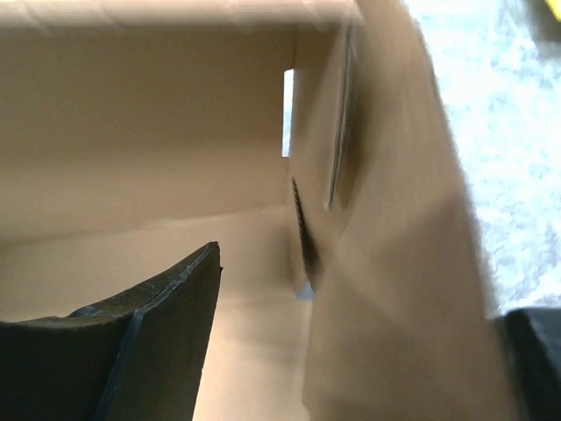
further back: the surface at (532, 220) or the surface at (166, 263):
The surface at (532, 220).
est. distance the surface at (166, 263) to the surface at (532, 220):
11.4 in.
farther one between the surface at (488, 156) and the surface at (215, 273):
The surface at (488, 156).
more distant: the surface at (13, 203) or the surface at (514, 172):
The surface at (514, 172).
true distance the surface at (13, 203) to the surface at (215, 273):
6.1 in.
